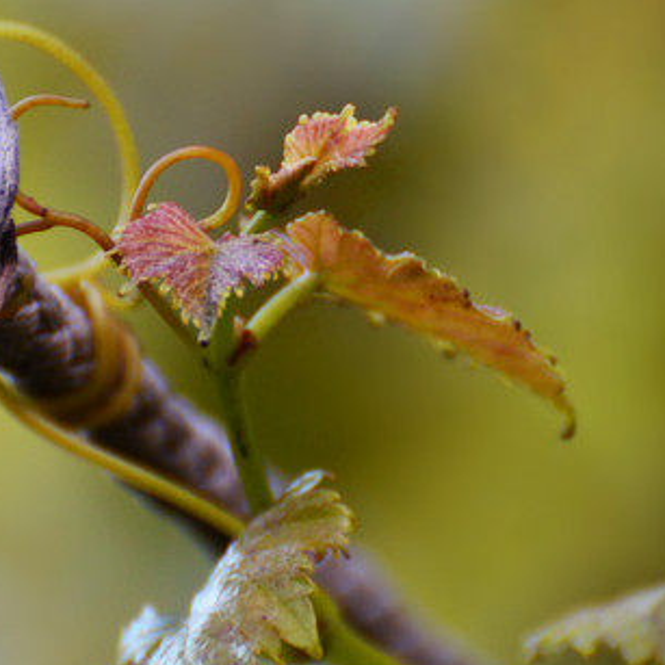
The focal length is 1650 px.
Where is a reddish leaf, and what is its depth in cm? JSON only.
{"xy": [423, 304], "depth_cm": 12.6}
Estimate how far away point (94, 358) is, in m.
0.132
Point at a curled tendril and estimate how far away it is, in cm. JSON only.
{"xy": [27, 105], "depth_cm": 12.6}
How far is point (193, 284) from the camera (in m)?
0.117
